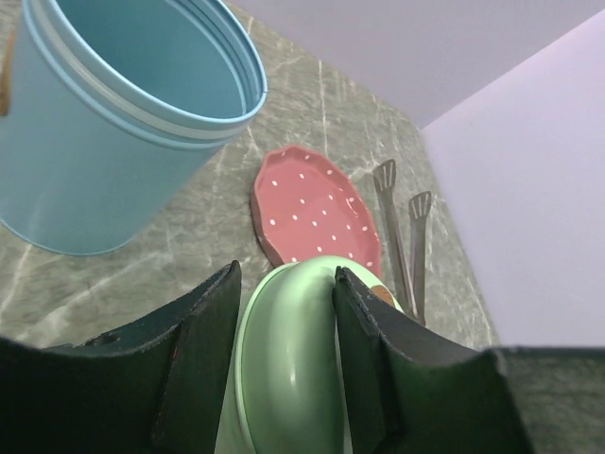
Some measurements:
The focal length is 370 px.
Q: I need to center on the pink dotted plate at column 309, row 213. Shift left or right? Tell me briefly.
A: From what I can see, right.
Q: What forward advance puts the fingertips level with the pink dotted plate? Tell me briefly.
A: 20.4 centimetres more.
